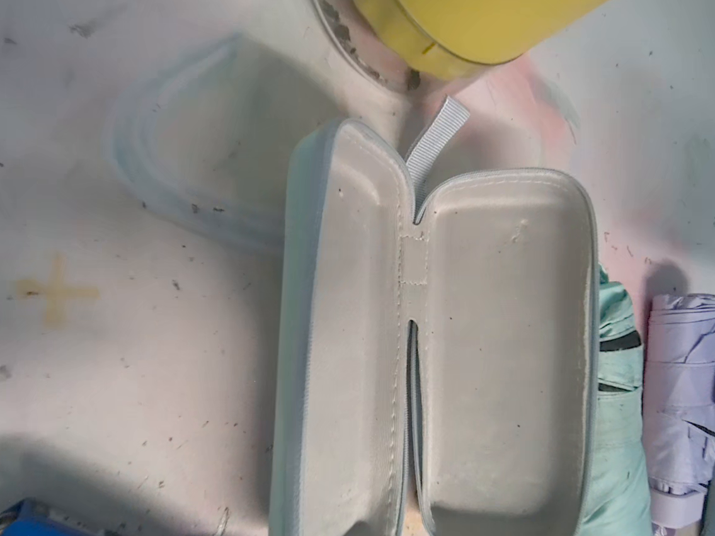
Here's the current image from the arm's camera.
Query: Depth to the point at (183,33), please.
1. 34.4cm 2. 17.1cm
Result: 2
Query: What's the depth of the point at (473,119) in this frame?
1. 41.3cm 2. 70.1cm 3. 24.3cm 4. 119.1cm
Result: 3
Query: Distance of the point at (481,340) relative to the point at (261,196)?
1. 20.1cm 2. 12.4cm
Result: 2
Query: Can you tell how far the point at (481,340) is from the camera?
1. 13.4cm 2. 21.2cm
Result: 2
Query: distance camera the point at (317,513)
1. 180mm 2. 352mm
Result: 1
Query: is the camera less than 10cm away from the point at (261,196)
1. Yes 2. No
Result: 2
